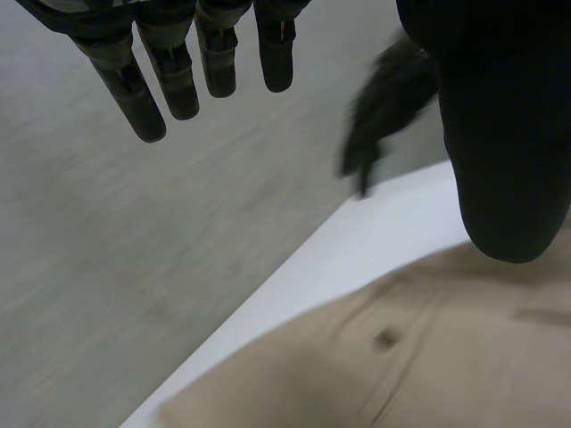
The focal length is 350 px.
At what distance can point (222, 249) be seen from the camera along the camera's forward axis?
0.757 metres

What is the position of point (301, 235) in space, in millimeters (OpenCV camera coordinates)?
(37, 48, 886)

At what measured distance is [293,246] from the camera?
86.7 cm

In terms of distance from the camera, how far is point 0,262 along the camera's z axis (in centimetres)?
54.1

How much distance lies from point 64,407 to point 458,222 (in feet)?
2.296

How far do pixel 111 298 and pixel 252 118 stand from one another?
51.3 cm

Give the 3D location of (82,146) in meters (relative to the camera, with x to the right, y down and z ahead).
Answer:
(-0.372, -0.129, 0.635)

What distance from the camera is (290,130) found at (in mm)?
927

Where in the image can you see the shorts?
(375, 366)

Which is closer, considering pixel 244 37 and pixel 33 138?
pixel 33 138

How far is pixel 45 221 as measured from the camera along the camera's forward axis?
1.914ft

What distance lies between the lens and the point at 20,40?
60.8cm

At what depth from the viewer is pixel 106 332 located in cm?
60.5

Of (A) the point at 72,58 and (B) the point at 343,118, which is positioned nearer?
(A) the point at 72,58

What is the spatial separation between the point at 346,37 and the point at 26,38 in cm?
87.7

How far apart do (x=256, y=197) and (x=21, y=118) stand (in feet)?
1.527

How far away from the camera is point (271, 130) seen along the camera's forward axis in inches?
35.12

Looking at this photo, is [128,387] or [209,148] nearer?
[128,387]
